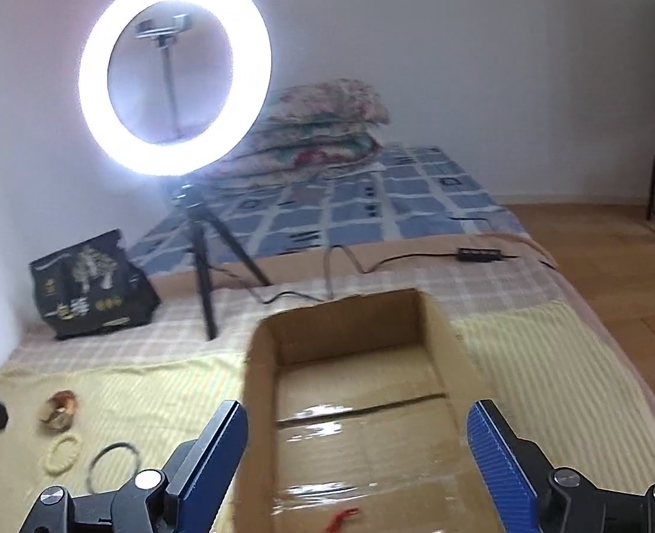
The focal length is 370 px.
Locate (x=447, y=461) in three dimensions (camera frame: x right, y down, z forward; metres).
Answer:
(0.090, 0.146, 0.238)

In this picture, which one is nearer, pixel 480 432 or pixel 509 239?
pixel 480 432

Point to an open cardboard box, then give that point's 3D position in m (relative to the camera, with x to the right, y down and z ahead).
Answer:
(261, 389), at (-0.059, 0.106, 0.304)

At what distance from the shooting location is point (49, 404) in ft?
1.169

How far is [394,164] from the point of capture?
125.6cm

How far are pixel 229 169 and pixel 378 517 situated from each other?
114.8 cm

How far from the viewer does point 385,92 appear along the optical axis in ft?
4.801

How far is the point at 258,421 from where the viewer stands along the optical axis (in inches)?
10.57

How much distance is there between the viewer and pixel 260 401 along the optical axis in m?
0.292

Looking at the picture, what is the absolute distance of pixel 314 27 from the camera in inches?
53.00

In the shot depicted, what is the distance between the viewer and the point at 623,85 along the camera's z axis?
121.6cm

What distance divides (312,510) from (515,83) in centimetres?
175.3

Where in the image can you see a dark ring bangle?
[114,464]

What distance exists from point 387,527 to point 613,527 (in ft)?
0.639

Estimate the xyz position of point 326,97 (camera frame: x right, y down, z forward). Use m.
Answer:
(-0.013, -0.523, 1.045)

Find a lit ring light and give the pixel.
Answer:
(175,74)

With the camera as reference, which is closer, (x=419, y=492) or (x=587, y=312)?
(x=419, y=492)

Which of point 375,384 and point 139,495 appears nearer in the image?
point 139,495

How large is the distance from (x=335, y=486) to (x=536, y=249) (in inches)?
19.33

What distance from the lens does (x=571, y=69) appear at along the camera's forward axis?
1.261 metres
